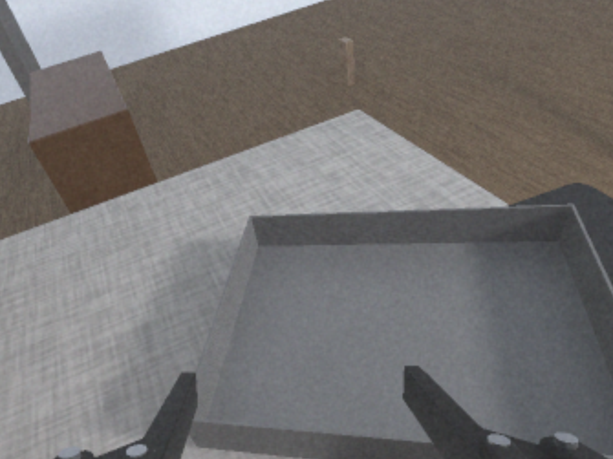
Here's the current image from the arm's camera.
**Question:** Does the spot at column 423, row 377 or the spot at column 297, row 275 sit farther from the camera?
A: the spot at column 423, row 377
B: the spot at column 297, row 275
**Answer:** B

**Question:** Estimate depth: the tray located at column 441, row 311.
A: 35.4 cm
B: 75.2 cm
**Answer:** A

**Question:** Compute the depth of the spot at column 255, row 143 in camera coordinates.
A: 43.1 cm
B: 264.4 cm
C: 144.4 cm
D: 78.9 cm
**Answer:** B

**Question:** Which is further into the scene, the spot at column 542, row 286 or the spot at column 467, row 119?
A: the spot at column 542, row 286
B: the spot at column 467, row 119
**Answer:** B

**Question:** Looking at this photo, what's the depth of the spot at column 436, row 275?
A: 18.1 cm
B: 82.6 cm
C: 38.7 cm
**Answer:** C

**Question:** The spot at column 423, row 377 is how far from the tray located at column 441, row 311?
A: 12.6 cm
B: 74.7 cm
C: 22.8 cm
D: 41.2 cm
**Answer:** C

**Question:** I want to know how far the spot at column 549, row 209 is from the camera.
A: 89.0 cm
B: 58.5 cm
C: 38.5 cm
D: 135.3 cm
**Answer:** C

